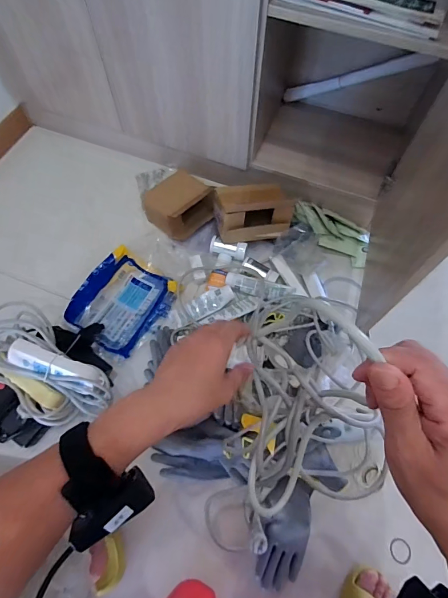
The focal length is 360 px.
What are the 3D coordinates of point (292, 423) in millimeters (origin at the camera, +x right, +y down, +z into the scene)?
(78, 142, 414)

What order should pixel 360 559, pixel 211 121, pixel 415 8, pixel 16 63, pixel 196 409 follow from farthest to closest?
pixel 16 63
pixel 211 121
pixel 360 559
pixel 415 8
pixel 196 409

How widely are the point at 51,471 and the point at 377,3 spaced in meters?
0.83

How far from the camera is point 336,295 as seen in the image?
3.190 ft

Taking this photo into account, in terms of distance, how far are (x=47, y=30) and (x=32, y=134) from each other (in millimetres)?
396

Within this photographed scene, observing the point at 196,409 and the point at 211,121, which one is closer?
the point at 196,409

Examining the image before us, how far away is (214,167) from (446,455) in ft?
3.29

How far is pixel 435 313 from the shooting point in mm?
897

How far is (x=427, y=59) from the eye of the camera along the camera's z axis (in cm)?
82.9

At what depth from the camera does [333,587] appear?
68.1 centimetres

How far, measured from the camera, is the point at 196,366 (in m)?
0.34

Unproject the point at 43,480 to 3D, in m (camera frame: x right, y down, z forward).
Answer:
(-0.139, 0.139, 0.285)

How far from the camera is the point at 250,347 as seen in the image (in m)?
0.48

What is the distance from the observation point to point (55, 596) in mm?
338

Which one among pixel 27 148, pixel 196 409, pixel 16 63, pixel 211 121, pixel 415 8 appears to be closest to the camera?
pixel 196 409

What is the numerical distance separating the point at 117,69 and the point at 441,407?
3.147 ft

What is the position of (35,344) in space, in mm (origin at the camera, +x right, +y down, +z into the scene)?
(-355, 84, 686)

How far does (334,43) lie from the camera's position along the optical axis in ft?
3.25

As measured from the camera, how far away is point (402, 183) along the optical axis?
728 mm

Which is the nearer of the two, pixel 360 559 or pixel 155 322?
pixel 360 559

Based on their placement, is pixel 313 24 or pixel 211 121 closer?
pixel 313 24

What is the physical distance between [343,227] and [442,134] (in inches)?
15.69

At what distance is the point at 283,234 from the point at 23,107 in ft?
3.08
